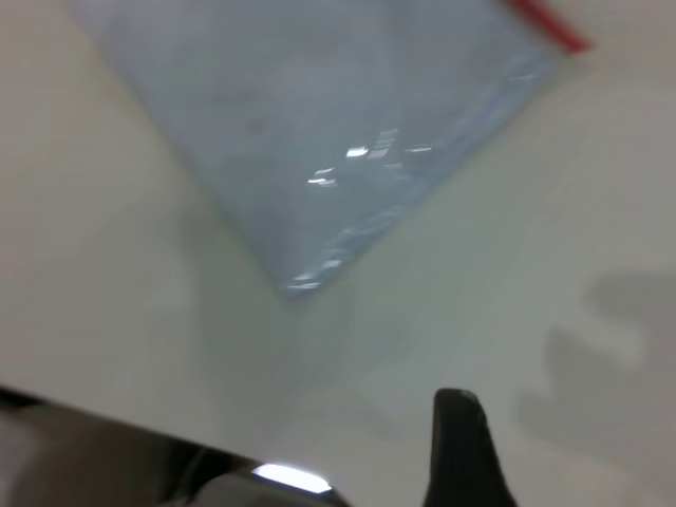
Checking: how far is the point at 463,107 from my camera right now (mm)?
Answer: About 387 millimeters.
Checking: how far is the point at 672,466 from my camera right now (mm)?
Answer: About 335 millimeters.
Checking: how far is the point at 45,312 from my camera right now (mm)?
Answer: About 485 millimeters.
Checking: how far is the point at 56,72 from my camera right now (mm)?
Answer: About 494 millimeters.
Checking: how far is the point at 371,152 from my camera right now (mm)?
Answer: About 404 millimeters.
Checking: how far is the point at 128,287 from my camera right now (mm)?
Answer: About 461 millimeters.
